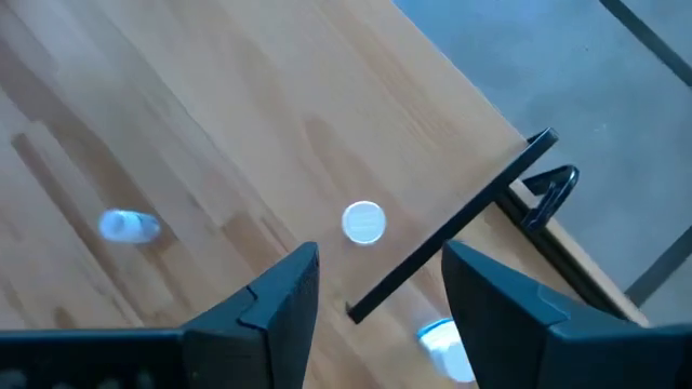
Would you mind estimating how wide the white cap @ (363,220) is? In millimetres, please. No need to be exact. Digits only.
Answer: 26
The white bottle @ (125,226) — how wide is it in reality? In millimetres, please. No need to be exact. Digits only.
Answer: 33
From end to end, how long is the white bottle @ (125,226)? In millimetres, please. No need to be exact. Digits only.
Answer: 65
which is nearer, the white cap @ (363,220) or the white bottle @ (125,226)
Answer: white cap
